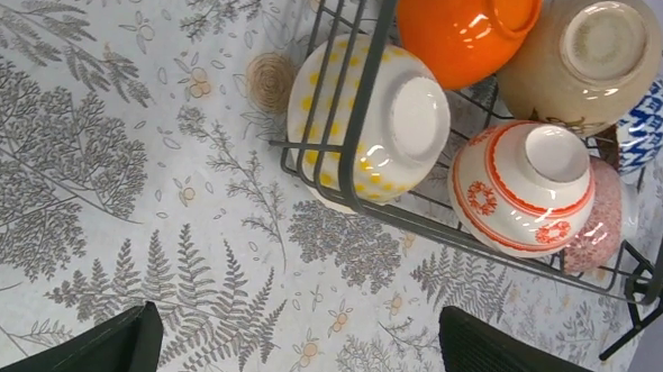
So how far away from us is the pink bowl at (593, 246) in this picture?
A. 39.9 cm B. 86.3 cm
A

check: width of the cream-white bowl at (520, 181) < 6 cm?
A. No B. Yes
A

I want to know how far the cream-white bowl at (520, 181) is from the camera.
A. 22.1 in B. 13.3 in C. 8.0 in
B

